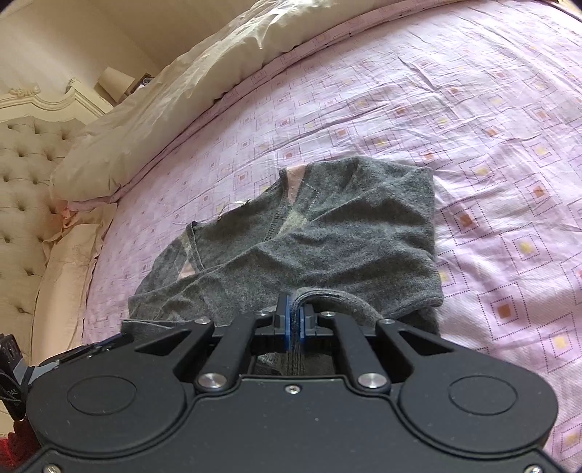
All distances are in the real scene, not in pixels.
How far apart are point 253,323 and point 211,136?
1.871 feet

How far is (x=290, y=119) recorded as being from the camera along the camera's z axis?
0.417m

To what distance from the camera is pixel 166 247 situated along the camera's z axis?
432 millimetres

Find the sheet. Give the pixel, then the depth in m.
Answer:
(473,127), 0.236 m

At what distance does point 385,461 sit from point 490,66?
43.7cm

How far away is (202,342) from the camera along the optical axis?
3.15 inches

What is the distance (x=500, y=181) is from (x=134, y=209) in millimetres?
778

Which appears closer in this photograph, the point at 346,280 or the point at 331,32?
the point at 346,280

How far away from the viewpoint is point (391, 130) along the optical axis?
0.977ft

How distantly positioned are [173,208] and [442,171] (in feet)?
1.552

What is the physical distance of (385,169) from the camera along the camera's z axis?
0.270m

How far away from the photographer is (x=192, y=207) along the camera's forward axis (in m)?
0.461

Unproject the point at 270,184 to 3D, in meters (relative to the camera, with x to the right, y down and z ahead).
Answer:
(-0.032, -0.075, 0.369)

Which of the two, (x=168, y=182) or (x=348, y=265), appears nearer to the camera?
(x=348, y=265)

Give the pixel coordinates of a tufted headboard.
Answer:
(26,164)

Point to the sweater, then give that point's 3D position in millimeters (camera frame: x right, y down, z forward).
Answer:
(327,233), at (33, -5, 265)

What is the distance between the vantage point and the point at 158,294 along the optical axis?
38.5 centimetres

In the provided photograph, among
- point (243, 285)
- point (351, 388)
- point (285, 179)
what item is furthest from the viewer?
point (285, 179)

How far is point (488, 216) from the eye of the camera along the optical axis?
0.640ft

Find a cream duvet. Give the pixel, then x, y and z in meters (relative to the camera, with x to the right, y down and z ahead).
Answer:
(175, 95), at (-0.323, -0.389, 0.613)

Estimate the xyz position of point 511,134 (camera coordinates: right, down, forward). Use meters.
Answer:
(0.233, -0.112, 0.204)
